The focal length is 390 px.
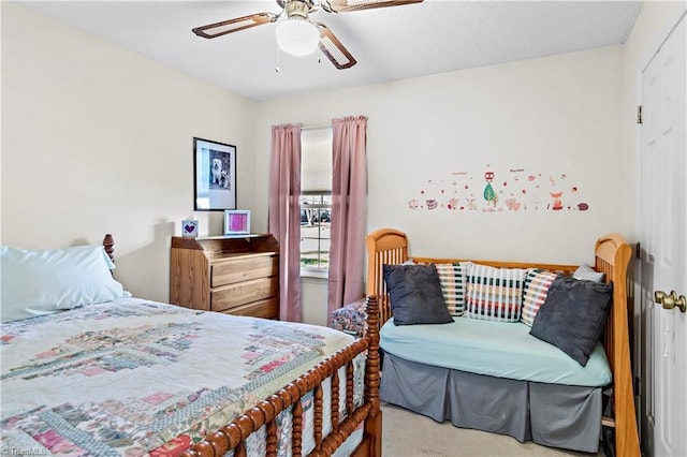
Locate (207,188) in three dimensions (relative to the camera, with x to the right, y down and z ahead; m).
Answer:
(-1.27, -0.38, 3.62)

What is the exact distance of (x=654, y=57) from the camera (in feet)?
6.27

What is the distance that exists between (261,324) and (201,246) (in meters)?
1.51

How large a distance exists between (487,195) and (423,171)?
22.9 inches

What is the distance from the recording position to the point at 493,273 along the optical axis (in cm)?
283

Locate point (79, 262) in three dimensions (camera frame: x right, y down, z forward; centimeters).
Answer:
(-155, 20, 228)

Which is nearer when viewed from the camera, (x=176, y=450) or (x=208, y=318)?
(x=176, y=450)

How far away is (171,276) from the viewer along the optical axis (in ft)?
10.7

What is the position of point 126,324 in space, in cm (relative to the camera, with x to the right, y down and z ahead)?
(-104, 46, 185)

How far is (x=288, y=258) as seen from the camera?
3.85 meters

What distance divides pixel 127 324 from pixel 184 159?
189 cm

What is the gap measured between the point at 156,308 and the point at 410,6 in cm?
227

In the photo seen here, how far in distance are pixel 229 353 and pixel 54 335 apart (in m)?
0.86

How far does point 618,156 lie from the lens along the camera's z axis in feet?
8.93

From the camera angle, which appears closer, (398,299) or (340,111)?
(398,299)

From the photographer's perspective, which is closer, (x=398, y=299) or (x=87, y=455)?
(x=87, y=455)

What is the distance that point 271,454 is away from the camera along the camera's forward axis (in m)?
1.08

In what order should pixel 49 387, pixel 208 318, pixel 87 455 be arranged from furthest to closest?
pixel 208 318, pixel 49 387, pixel 87 455

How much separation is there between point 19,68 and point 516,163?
339 cm

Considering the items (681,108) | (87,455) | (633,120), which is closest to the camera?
(87,455)

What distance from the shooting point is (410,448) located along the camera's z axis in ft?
6.95

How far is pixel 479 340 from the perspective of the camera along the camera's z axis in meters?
2.30

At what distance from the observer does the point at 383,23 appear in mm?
2414
